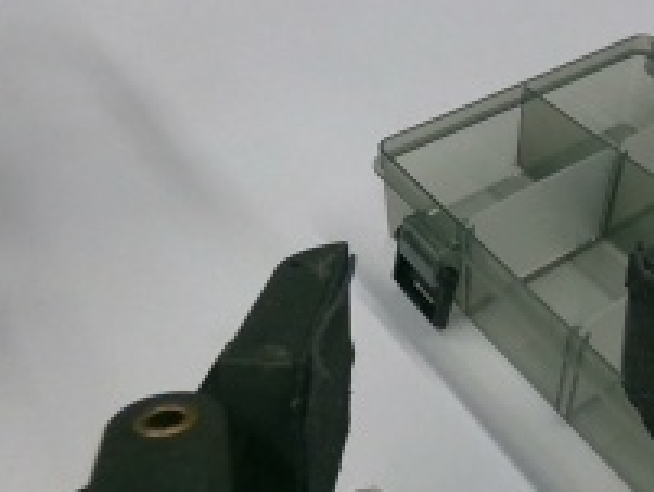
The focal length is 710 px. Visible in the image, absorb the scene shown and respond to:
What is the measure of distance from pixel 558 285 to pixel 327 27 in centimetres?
20.8

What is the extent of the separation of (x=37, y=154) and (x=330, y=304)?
0.886 feet

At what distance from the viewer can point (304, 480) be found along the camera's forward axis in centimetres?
7.4

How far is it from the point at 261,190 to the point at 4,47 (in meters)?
0.188

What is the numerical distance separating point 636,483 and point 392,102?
201 mm

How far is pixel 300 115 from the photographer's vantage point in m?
0.322

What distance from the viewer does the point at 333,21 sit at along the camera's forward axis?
38.1 centimetres

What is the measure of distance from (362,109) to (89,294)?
0.462ft

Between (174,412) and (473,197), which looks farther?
(473,197)

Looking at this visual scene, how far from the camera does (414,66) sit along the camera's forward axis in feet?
1.128

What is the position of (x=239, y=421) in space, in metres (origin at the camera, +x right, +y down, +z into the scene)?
(-0.009, 0.018, 0.074)

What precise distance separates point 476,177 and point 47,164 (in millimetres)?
179

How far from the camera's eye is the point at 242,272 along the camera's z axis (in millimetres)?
257

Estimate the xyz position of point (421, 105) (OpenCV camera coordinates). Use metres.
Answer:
(0.043, -0.064, 0.320)

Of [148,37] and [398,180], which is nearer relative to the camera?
[398,180]

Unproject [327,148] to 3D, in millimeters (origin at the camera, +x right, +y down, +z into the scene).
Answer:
(1, -41, 304)

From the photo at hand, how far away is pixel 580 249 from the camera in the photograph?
244 mm

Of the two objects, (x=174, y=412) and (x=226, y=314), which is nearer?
(x=174, y=412)

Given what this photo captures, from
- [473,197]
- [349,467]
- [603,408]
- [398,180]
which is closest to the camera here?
[603,408]

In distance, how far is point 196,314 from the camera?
246mm

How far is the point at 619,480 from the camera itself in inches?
7.24

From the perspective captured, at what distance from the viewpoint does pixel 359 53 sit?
0.356 metres

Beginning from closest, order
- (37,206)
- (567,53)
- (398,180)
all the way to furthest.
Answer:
(398,180) < (37,206) < (567,53)
